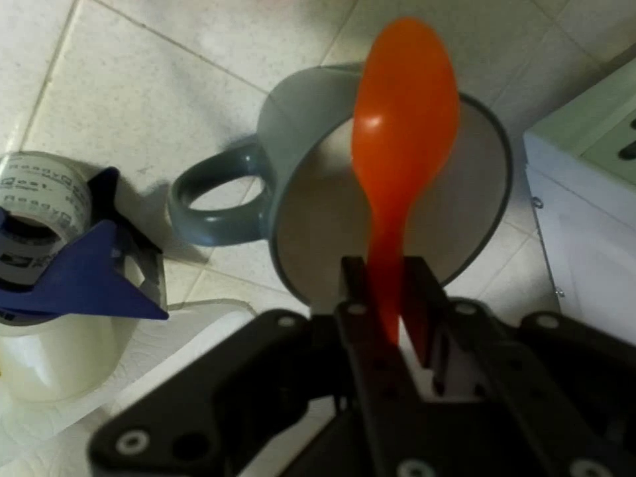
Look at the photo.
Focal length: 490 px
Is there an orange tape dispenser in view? no
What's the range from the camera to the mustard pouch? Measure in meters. I'd need a view that shows the mustard pouch, and this one doesn't.
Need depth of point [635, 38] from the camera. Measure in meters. Point [635, 38] sits about 0.300m away.
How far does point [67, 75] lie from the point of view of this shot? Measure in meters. Point [67, 75] sits about 0.206m away.
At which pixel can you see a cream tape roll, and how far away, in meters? [56, 365], 0.224m
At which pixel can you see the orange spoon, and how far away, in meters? [405, 120], 0.139m
